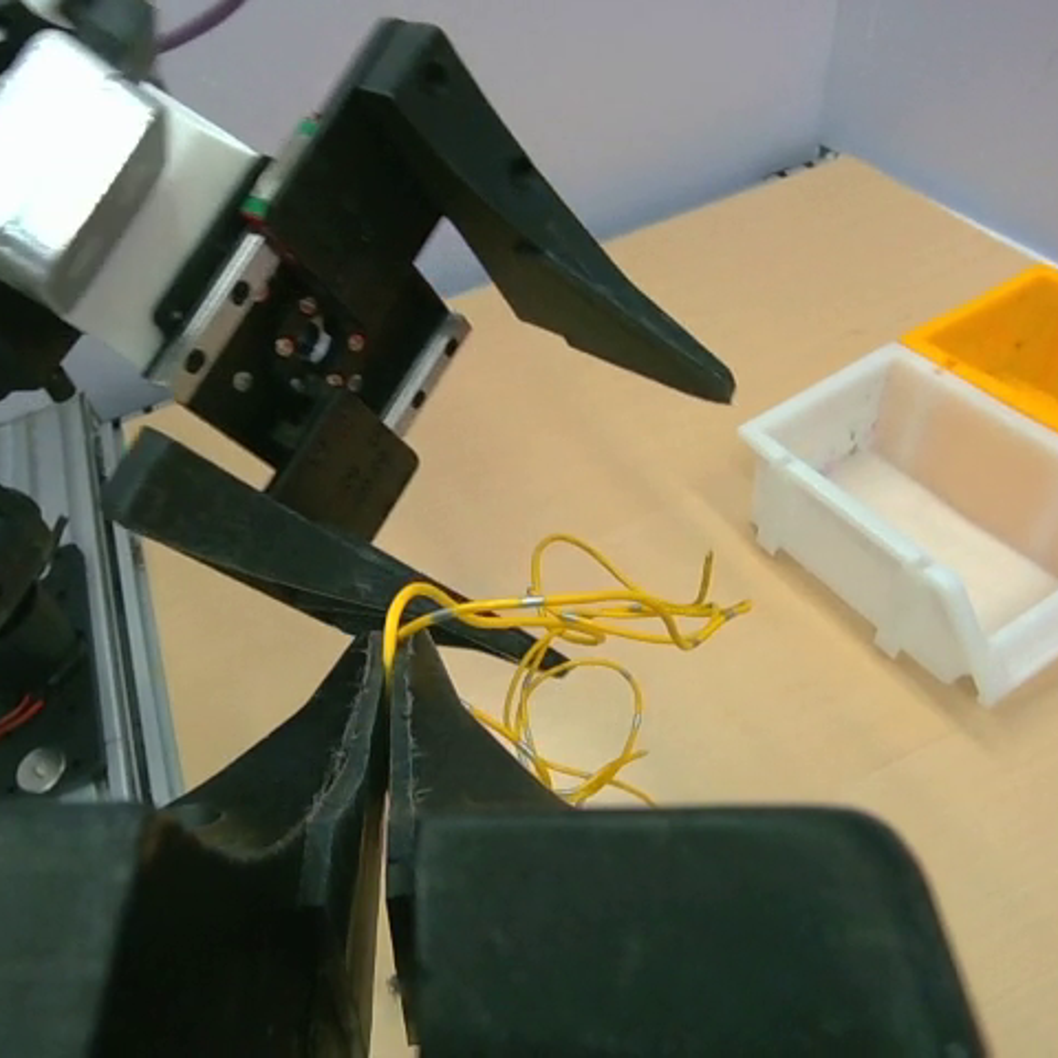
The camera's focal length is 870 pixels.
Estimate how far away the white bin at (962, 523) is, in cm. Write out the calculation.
Actual size: about 13.7 cm
Edge pixels: (874, 624), (1000, 402)
Size in the image = sqrt((1000 - 874)^2 + (624 - 402)^2) = 255 px
Distance = focal length * actual size / size in the image = 870 * 13.7 / 255 = 46.7 cm
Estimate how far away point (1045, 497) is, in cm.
45.5
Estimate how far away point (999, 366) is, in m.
0.57
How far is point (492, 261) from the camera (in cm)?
24.6
